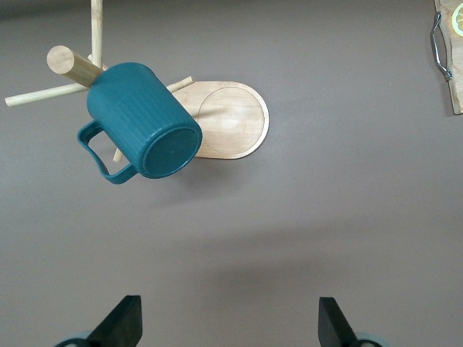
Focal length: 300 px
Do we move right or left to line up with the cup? Should be left.
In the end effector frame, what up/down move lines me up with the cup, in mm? Target offset 131 mm up.
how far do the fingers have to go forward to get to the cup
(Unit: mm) About 126 mm, forward only.
